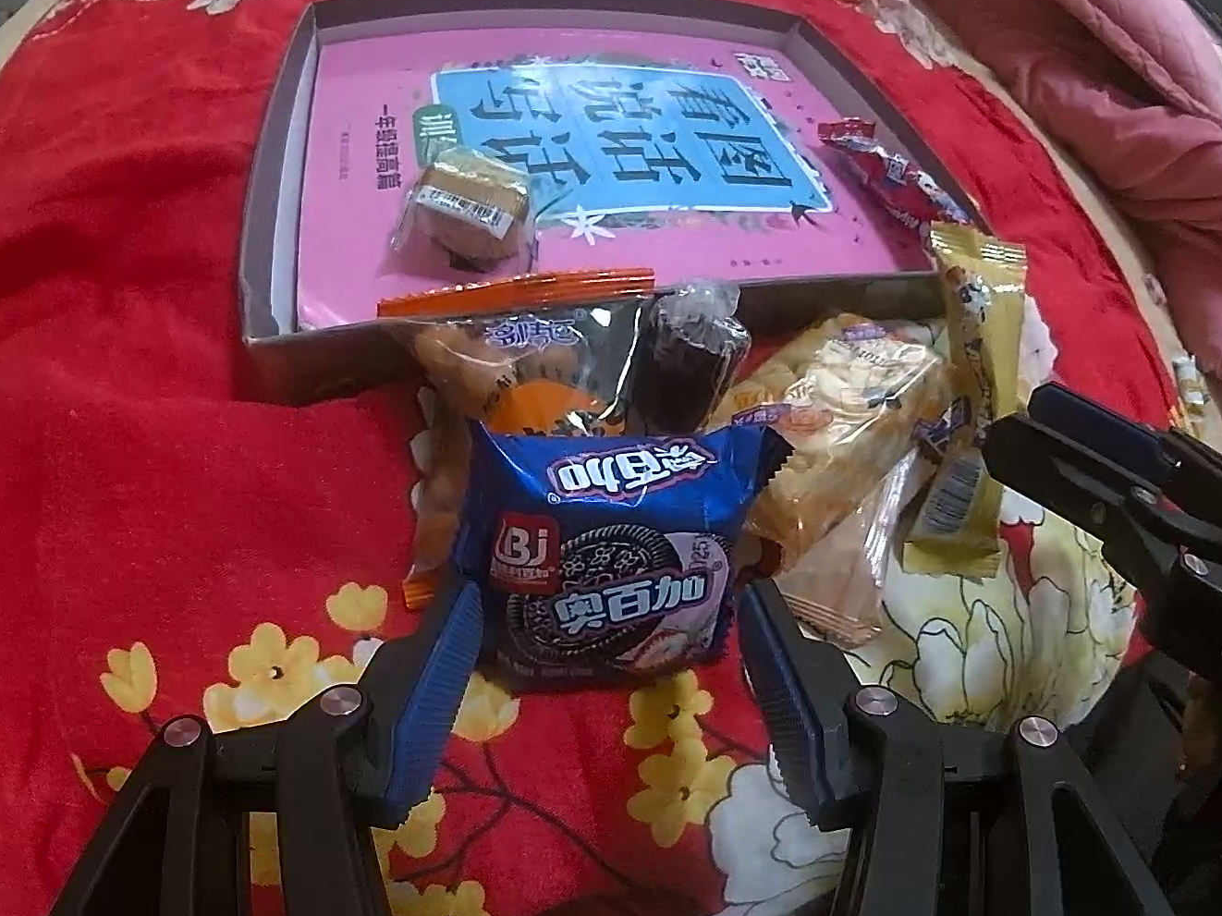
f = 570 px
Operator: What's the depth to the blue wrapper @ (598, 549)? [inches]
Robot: around 4.4 inches
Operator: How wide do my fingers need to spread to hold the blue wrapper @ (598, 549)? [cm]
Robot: around 6.1 centimetres
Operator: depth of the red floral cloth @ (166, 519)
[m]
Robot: around 0.115 metres
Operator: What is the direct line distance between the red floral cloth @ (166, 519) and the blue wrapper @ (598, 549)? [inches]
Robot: around 4.5 inches
